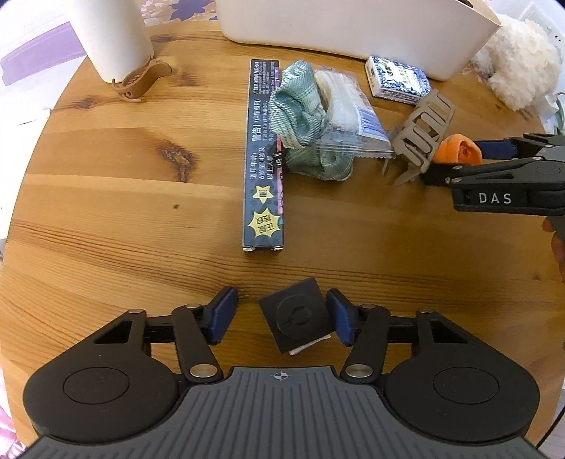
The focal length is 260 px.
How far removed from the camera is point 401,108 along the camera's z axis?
0.658 feet

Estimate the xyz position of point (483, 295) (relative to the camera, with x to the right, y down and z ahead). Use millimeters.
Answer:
(166, 48, 170)

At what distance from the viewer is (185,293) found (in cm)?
15.3

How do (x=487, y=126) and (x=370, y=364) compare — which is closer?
(x=370, y=364)

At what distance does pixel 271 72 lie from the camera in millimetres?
174

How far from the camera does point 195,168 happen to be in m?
0.171

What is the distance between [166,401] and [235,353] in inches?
4.24

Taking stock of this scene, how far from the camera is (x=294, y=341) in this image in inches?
4.91

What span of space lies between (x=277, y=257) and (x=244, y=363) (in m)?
0.069

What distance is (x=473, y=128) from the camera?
21.0 cm

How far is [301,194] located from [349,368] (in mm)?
125

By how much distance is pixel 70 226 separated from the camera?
14.3 centimetres

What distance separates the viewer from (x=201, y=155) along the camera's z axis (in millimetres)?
173

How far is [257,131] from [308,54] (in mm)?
122

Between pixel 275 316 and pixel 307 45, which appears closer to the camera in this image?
pixel 275 316

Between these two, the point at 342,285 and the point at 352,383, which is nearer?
the point at 352,383

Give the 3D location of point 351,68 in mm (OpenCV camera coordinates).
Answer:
(63, -163, 208)

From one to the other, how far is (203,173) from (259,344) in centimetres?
11.8

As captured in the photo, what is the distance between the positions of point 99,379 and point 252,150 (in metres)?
0.147

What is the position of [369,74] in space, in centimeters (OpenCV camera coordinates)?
(7.8, -15.2, 20.2)

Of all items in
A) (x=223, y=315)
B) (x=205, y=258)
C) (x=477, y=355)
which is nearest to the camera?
(x=477, y=355)

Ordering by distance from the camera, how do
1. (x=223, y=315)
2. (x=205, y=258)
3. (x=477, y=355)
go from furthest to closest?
(x=205, y=258)
(x=223, y=315)
(x=477, y=355)

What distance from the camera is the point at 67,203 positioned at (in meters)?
0.144
